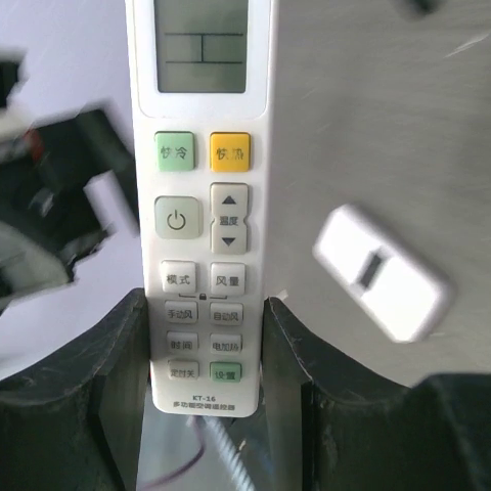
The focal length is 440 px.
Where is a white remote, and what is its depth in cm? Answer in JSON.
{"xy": [201, 41], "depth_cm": 9.8}
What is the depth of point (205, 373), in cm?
13.2
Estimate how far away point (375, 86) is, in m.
0.407
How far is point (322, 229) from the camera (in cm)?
45.1
